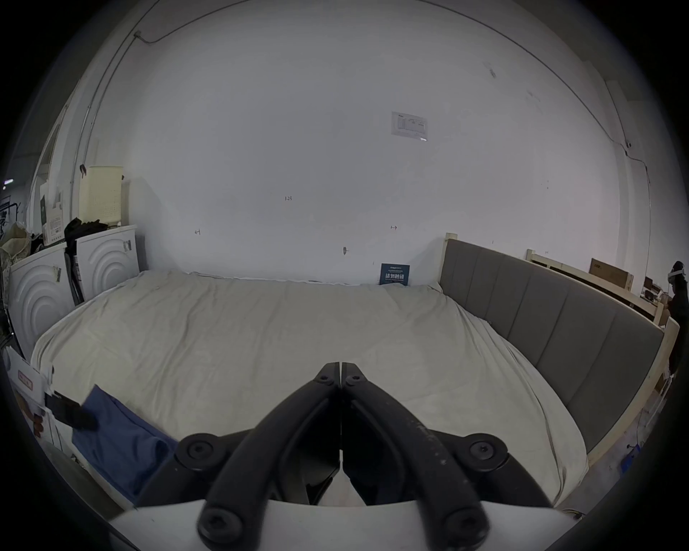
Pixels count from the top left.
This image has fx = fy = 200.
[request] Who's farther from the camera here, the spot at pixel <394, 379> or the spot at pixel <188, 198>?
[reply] the spot at pixel <188, 198>
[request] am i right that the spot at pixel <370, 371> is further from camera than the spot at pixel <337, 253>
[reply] no
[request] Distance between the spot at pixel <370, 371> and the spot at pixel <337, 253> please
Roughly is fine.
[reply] 80 cm
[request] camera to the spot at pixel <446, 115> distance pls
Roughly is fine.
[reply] 92 cm
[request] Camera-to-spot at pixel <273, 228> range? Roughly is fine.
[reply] 112 cm
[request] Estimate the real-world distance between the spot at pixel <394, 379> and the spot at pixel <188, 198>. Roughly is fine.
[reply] 152 cm
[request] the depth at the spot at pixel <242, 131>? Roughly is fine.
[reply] 94 cm
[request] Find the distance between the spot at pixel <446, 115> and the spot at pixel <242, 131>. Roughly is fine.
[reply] 128 cm
